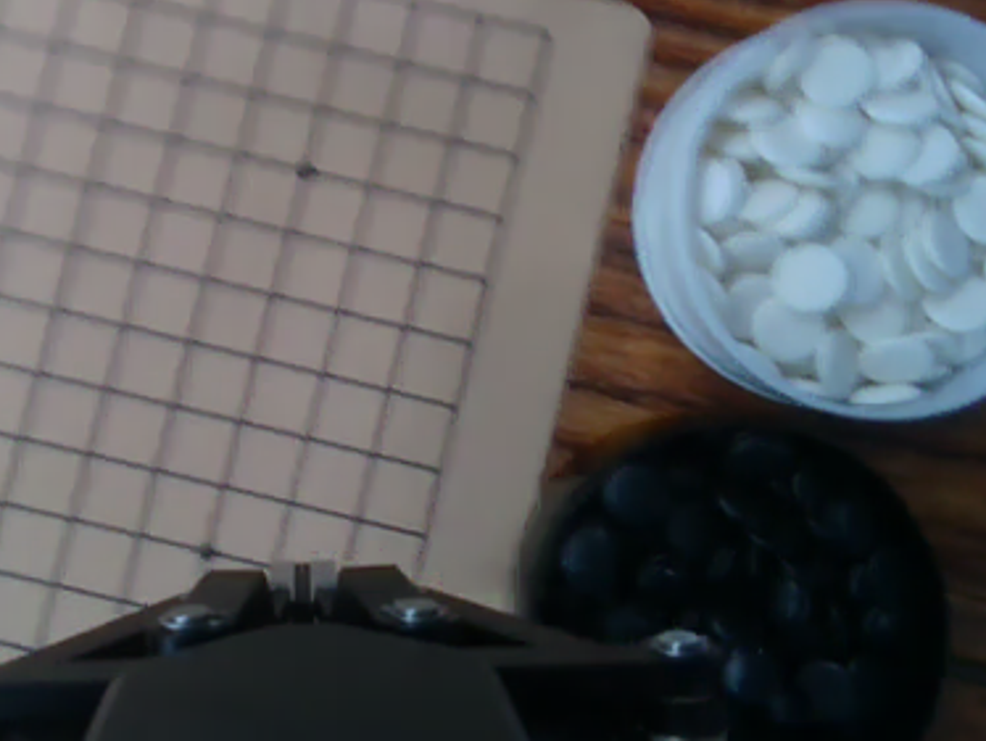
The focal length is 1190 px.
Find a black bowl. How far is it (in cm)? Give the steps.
Position in the image: (739, 581)
Edges: (595, 478), (940, 688)
Size in pixels = √((940 - 595)² + (688 - 478)²) = 404 px
True size ≈ 12.1 cm
Distance from the camera = focal length × true size / size in pixels = 1190 × 12.1 / 404 = 35.6 cm
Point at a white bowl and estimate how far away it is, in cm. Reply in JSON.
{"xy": [868, 201], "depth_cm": 37.0}
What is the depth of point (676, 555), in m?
0.366
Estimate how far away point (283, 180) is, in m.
0.408
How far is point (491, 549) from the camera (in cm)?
40.2
